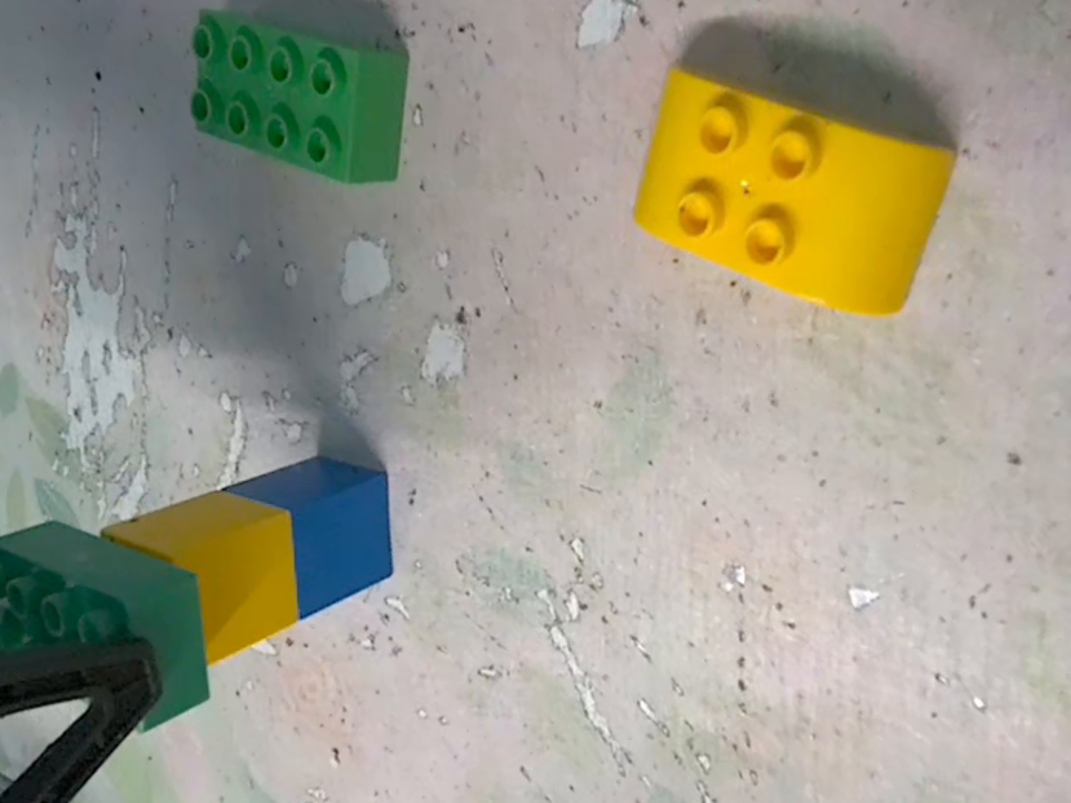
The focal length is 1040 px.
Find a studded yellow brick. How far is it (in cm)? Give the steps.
Position in the image: (794, 196)
Endpoints: (649, 157), (926, 240)
Size in pixels = sqrt((926 - 649)**2 + (240 - 157)**2) = 289 px
Real size ~ 5.7 cm
Distance from the camera = focal length * real size / size in pixels = 1040 * 5.7 / 289 = 20.5 cm
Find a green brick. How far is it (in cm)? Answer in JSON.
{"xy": [301, 99], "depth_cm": 27.7}
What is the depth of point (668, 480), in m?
0.257
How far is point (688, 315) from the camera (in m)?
0.244
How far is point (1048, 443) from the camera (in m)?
0.202
